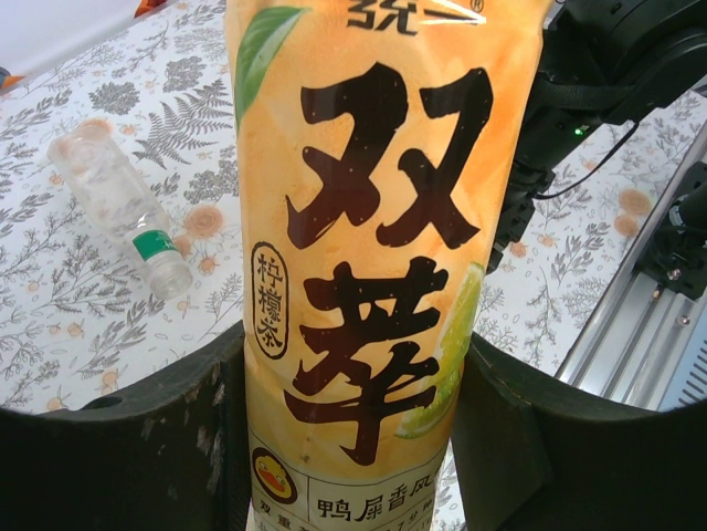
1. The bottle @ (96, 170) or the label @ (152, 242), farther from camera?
the bottle
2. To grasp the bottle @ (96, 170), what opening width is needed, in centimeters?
approx. 6.4 cm
